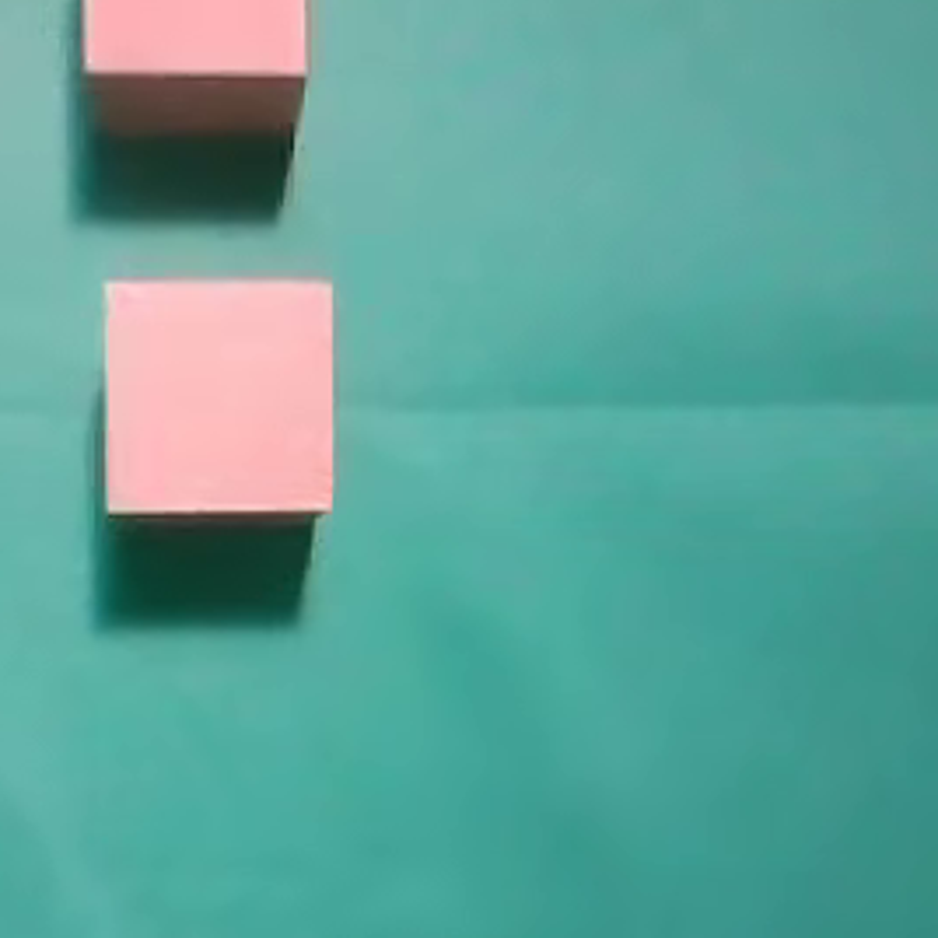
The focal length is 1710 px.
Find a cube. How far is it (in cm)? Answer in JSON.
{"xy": [218, 365], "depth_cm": 23.0}
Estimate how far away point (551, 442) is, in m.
0.262
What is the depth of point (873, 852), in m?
0.265
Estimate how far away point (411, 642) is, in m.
0.261
